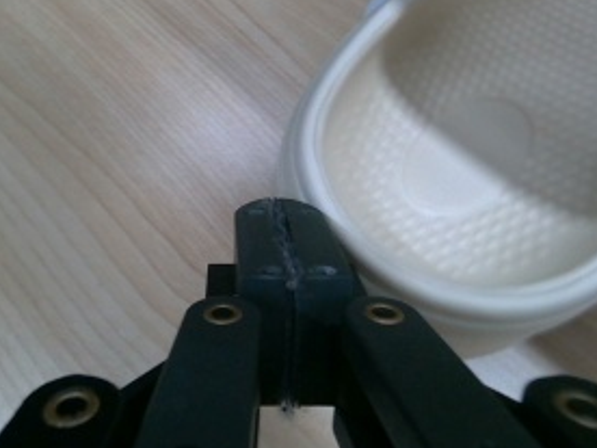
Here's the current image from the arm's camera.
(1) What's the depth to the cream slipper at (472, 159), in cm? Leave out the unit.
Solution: 11.3
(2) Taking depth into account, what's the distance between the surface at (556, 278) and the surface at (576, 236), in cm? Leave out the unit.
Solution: 1.1
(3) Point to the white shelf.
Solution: Can't see any white shelf.
